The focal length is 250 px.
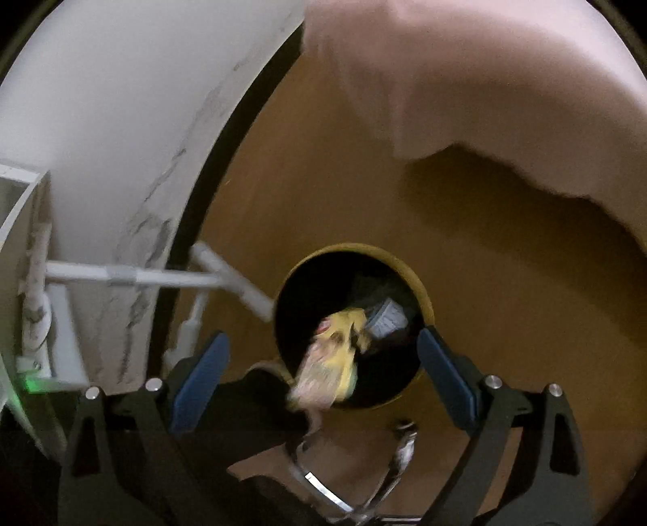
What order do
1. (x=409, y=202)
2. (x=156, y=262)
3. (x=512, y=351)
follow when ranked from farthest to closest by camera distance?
(x=156, y=262) > (x=409, y=202) > (x=512, y=351)

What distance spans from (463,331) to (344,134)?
22.41 inches

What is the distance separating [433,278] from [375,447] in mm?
434

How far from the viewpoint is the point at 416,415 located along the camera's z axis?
447 millimetres

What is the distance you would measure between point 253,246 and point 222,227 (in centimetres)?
17.3

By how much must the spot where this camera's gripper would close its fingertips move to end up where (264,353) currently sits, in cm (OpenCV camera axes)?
(-17.1, 21.7, 53.8)

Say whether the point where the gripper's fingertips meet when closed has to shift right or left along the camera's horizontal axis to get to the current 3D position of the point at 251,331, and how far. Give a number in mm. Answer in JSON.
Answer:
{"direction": "left", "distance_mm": 217}

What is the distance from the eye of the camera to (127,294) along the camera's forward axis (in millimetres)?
726

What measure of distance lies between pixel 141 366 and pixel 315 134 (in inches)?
48.51

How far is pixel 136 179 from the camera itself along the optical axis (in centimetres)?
59.4

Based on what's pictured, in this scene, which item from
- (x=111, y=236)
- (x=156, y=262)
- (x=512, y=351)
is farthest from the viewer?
(x=156, y=262)

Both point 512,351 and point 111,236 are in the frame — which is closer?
point 512,351

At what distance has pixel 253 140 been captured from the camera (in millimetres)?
774

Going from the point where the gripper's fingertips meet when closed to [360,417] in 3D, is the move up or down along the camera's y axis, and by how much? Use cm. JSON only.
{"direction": "down", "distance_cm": 32.7}

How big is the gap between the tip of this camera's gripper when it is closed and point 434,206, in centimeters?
44.7

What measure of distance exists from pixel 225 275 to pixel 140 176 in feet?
1.464

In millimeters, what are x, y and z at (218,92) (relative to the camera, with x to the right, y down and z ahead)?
(-368, -598, 653)

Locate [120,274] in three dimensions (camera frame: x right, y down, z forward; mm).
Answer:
(-439, 20, 402)

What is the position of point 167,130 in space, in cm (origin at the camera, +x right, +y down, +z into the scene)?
(-50.5, -43.3, 59.5)

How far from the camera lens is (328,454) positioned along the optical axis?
0.531m

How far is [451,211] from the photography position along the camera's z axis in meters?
0.459

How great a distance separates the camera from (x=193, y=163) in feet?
2.438

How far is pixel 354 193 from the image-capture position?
1.911 ft

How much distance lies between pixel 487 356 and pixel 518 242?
23.7cm

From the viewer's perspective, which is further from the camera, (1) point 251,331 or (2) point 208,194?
(2) point 208,194

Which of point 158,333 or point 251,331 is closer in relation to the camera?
point 251,331

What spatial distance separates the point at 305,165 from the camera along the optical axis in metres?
0.661
